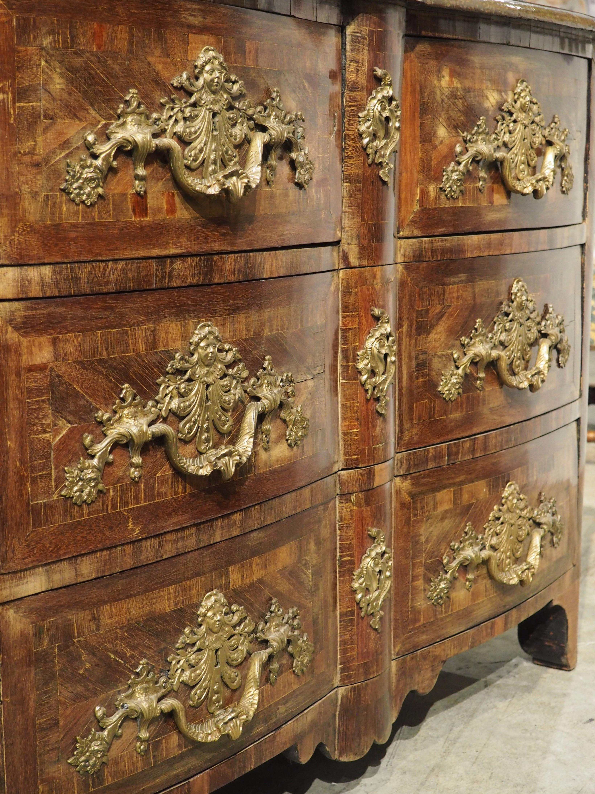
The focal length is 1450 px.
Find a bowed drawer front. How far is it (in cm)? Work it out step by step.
Location: (481, 536)
Edge pixels: (393, 628), (577, 444)
Size in pixels = √((577 − 393)² + (628 − 444)²) = 260 px
Actual size ≈ 29.5 cm
Distance = focal length × actual size ÷ size in pixels = 1450 × 29.5 ÷ 260 = 164.5 cm
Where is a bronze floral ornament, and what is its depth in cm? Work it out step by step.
Location: (201, 132)
Edge pixels: (68, 161), (301, 123)
Size in pixels = √((301 − 68)² + (161 − 123)²) = 236 px
Actual size ≈ 20.2 cm
Distance = focal length × actual size ÷ size in pixels = 1450 × 20.2 ÷ 236 = 124.1 cm
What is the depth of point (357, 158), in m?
1.407
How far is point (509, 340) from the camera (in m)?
1.606
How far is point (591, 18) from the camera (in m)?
1.668
